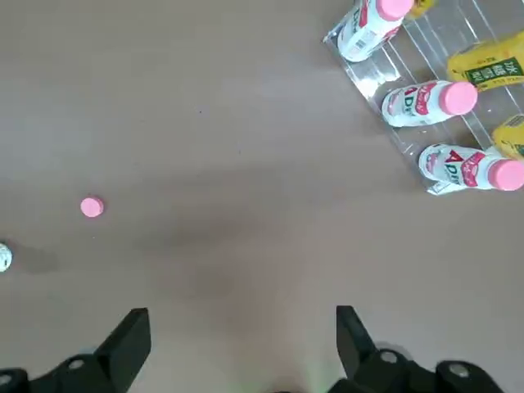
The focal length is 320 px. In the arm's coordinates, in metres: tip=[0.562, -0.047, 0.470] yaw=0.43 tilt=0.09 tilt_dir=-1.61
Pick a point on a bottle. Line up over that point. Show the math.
Bottle: at (464, 167)
Spot straight below the gripper: (269, 179)
Offset right in the picture ≈ 0.287 m
Offset up in the picture ≈ 0.036 m
Picture right, in the arm's axes = (cos(yaw), sin(yaw)) = (cos(0.43), sin(0.43)) = (0.909, 0.417)
Picture up, in the arm's axes = (-sin(yaw), cos(yaw)) = (-0.417, 0.909)
Move = offset right × picture right + offset up × picture up = 0.287 × (0.909, 0.417) + 0.036 × (-0.417, 0.909) = (0.246, 0.152) m
New position = tip + move = (0.562, -0.047) + (0.246, 0.152) = (0.808, 0.105) m
Length of the move = √(0.246² + 0.152²) = 0.289 m
Lined up before moving (within 0.02 m)? 0.289 ≥ 0.02, so no
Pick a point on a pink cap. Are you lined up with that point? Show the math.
Pink cap: at (457, 100)
Spot straight below the gripper: (269, 179)
Offset right in the picture ≈ 0.233 m
Offset up in the picture ≈ 0.123 m
Picture right, in the arm's axes = (cos(yaw), sin(yaw)) = (cos(0.43), sin(0.43)) = (0.909, 0.417)
Picture up, in the arm's axes = (-sin(yaw), cos(yaw)) = (-0.417, 0.909)
Move = offset right × picture right + offset up × picture up = 0.233 × (0.909, 0.417) + 0.123 × (-0.417, 0.909) = (0.161, 0.209) m
New position = tip + move = (0.562, -0.047) + (0.161, 0.209) = (0.723, 0.162) m
Length of the move = √(0.161² + 0.209²) = 0.264 m
Lined up (within 0.02 m)? 0.264 ≥ 0.02, so no
